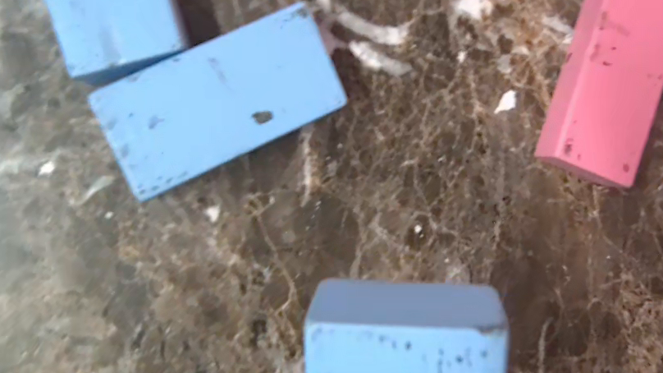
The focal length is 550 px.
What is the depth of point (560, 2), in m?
0.18
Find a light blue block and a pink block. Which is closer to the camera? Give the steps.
Light blue block: at (408, 347), depth ≈ 7.6 cm
Pink block: at (637, 9), depth ≈ 16.9 cm
Comparison: 7.6 < 16.9
Answer: light blue block
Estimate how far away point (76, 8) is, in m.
0.14
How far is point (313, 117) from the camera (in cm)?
15.0
